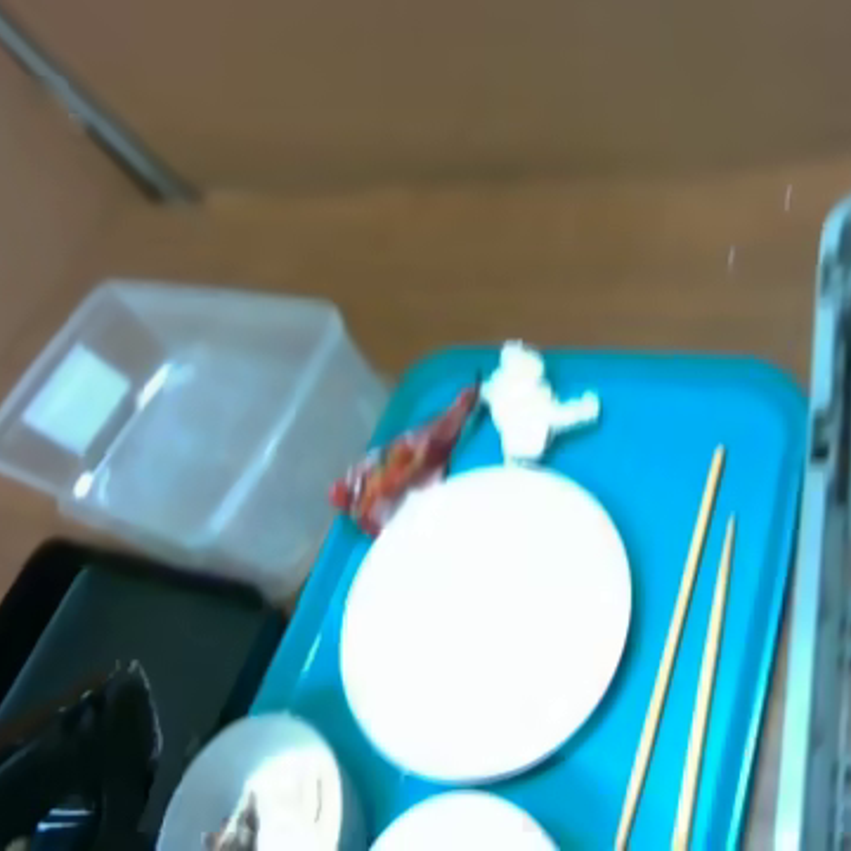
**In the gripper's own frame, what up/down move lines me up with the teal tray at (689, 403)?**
122 mm down

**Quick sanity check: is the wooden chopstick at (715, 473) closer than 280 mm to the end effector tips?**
no

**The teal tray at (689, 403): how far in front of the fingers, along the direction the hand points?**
382 mm

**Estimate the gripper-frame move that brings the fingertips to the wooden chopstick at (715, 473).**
115 mm to the right, then 144 mm down, then 328 mm forward

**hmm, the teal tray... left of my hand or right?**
right

